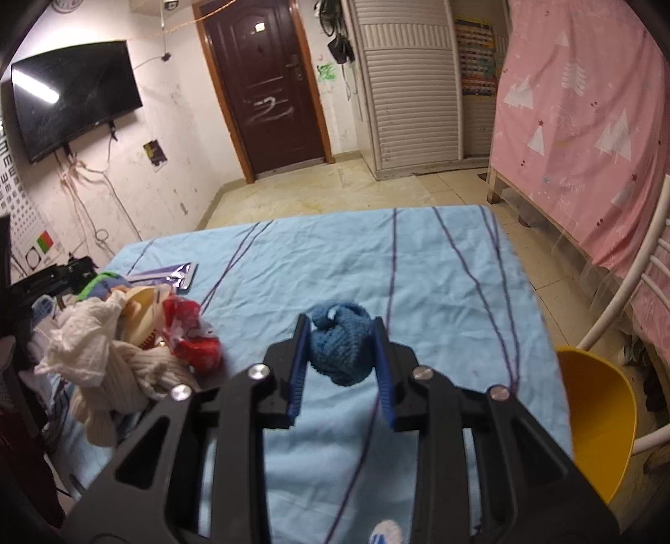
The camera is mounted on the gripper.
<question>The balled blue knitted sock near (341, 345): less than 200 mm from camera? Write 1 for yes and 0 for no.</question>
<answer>1</answer>
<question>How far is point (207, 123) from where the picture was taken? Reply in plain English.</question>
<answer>From the viewpoint of this photo, point (207, 123) is 77.1 in away.</answer>
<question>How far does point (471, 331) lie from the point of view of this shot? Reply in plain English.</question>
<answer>From the viewpoint of this photo, point (471, 331) is 6.1 in away.</answer>
